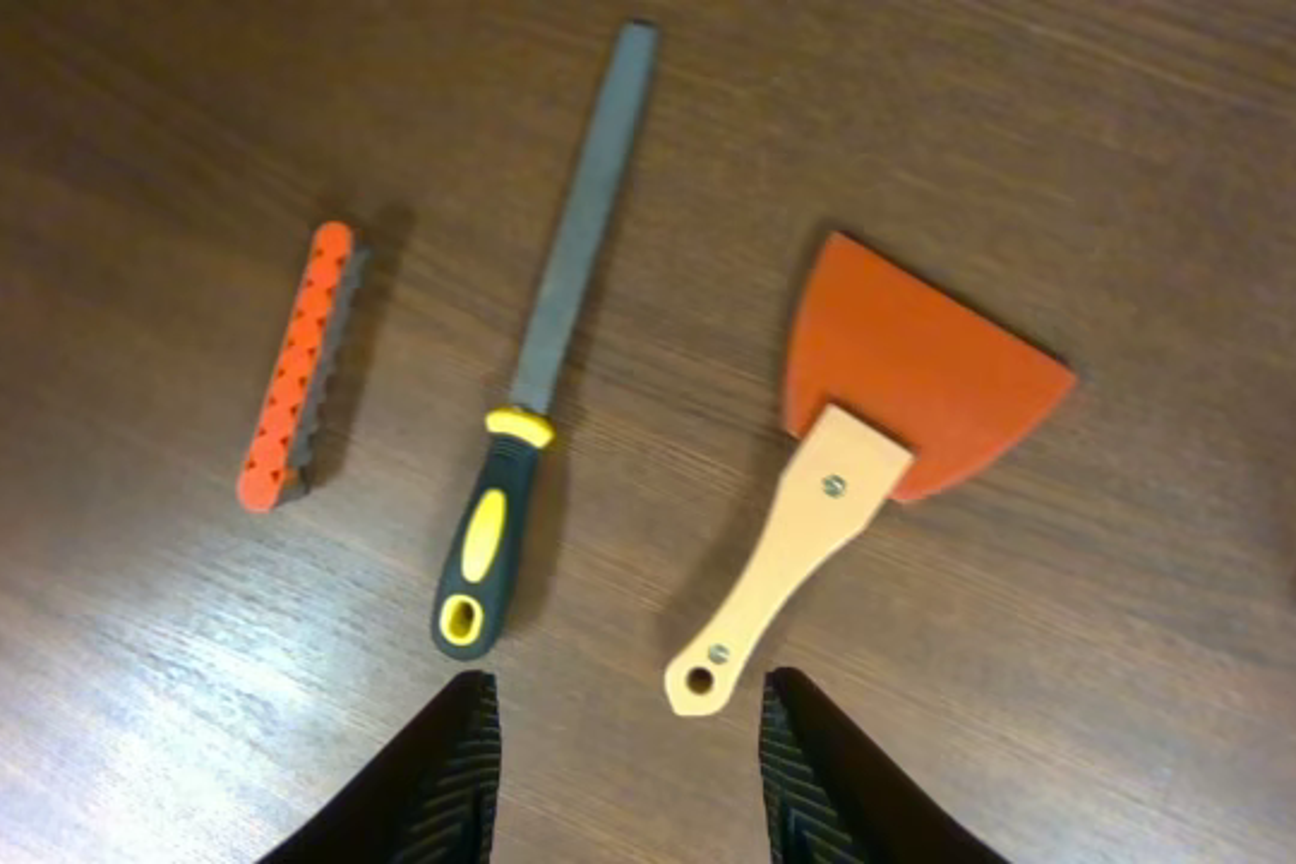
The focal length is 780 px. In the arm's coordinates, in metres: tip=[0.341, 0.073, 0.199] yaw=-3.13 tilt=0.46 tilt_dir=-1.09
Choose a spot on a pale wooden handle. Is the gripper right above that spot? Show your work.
Pale wooden handle: pixel (850, 464)
Spot straight below the gripper: (751, 495)
Gap right in the image ≈ 0.036 m
Gap up in the image ≈ 0.015 m
Image right, in the arm's axes = (cos(yaw), sin(yaw)) = (cos(-3.13), sin(-3.13)) = (-1.000, -0.012)
Image up, in the arm's axes = (-sin(yaw), cos(yaw)) = (0.012, -1.000)
Move = gap right × image right + gap up × image up = 0.036 × (-1.000, -0.012) + 0.015 × (0.012, -1.000) = (-0.036, -0.015) m
New position = tip + move = (0.341, 0.073) + (-0.036, -0.015) = (0.305, 0.058) m
Distance to move = √((-0.036)² + (-0.015)²) = 0.039 m
Lined up (within 0.02 m)? 0.039 ≥ 0.02, so no
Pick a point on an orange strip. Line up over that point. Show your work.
Orange strip: pixel (267, 471)
Spot straight below the gripper: (751, 495)
Gap right in the image ≈ -0.193 m
Gap up in the image ≈ 0.005 m
Image right, in the arm's axes = (cos(yaw), sin(yaw)) = (cos(-3.13), sin(-3.13)) = (-1.000, -0.012)
Image up, in the arm's axes = (-sin(yaw), cos(yaw)) = (0.012, -1.000)
Move = gap right × image right + gap up × image up = -0.193 × (-1.000, -0.012) + 0.005 × (0.012, -1.000) = (0.193, -0.003) m
New position = tip + move = (0.341, 0.073) + (0.193, -0.003) = (0.534, 0.070) m
Distance to move = √(0.193² + (-0.003)²) = 0.193 m
Lined up before the move (within 0.02 m)? 0.193 ≥ 0.02, so no
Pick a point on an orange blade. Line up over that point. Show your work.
Orange blade: pixel (898, 356)
Spot straight below the gripper: (751, 495)
Gap right in the image ≈ 0.052 m
Gap up in the image ≈ 0.053 m
Image right, in the arm's axes = (cos(yaw), sin(yaw)) = (cos(-3.13), sin(-3.13)) = (-1.000, -0.012)
Image up, in the arm's axes = (-sin(yaw), cos(yaw)) = (0.012, -1.000)
Move = gap right × image right + gap up × image up = 0.052 × (-1.000, -0.012) + 0.053 × (0.012, -1.000) = (-0.051, -0.054) m
New position = tip + move = (0.341, 0.073) + (-0.051, -0.054) = (0.290, 0.019) m
Distance to move = √((-0.051)² + (-0.054)²) = 0.074 m
Lined up before the move (within 0.02 m)? 0.074 ≥ 0.02, so no
